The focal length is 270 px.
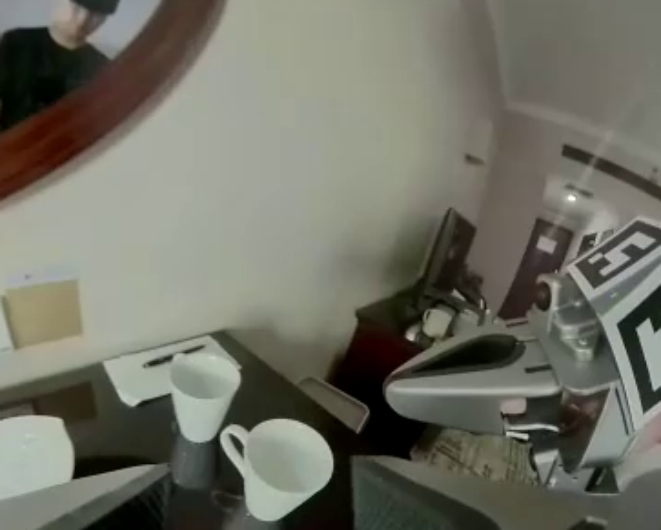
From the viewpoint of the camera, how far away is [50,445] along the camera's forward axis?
6.00 inches

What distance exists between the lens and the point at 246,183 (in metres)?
0.50

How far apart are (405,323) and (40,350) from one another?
1160mm

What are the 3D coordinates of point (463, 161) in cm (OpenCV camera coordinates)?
(90.2, -70.9, 185.6)

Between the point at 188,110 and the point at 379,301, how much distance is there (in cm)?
111.6

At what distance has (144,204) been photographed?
350 millimetres

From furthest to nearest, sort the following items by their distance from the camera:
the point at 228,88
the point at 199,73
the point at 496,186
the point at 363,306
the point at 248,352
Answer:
1. the point at 496,186
2. the point at 363,306
3. the point at 248,352
4. the point at 228,88
5. the point at 199,73

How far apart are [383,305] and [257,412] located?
99.6cm

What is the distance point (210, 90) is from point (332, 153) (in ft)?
1.15

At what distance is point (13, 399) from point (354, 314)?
1.08 metres

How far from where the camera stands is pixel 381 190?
96.5 centimetres

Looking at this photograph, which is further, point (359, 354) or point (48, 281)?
point (359, 354)

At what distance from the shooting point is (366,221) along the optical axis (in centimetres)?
94.2

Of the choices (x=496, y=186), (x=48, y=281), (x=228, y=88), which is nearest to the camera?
(x=48, y=281)

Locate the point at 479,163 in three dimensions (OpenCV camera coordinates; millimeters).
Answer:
(1091, -756, 1983)

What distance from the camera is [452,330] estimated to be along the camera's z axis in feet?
3.52

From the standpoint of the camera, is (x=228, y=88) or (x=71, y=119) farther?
(x=228, y=88)

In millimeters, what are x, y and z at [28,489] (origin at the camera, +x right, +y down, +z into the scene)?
(-278, 203, 99)

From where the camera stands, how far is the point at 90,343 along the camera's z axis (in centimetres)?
30.8

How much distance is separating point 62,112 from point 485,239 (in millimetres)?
3380

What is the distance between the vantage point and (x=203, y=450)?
25.2 centimetres

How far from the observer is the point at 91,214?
0.29 meters
